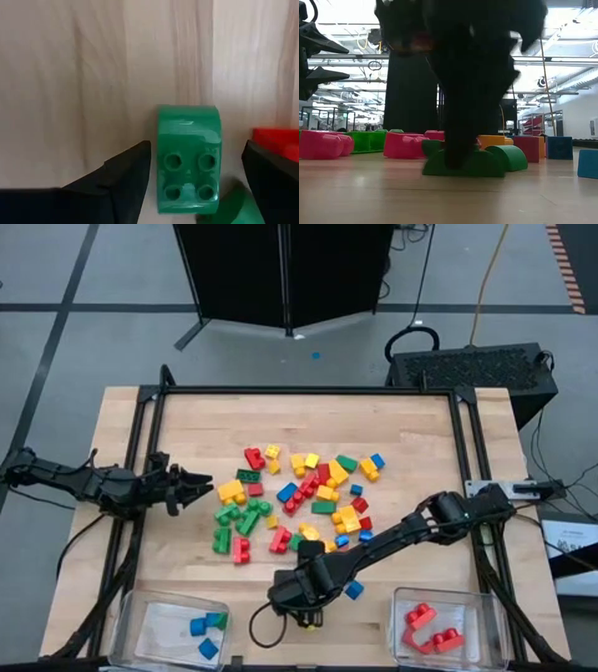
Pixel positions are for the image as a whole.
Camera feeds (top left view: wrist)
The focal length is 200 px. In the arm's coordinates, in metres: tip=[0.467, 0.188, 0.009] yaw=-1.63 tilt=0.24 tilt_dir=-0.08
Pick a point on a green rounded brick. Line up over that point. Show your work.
Green rounded brick: pixel (189, 158)
Going straight down, the gripper lands at: (199, 147)
Gap right in the picture ≈ -0.006 m
Gap up in the picture ≈ 0.000 m
Picture right, in the arm's axes = (cos(yaw), sin(yaw)) = (cos(-1.63), sin(-1.63)) = (-0.059, -0.998)
Picture up, in the arm's axes = (-sin(yaw), cos(yaw)) = (0.998, -0.059)
Move = gap right * picture right + gap up * picture up = -0.006 * (-0.059, -0.998) + 0.000 * (0.998, -0.059) = (0.000, 0.006) m
New position = tip + move = (0.467, 0.188) + (0.000, 0.006) = (0.467, 0.194) m
Distance to move = sqrt(0.000^2 + 0.006^2) = 0.006 m
Lined up before the move (within 0.02 m)? 0.006 < 0.02, so yes
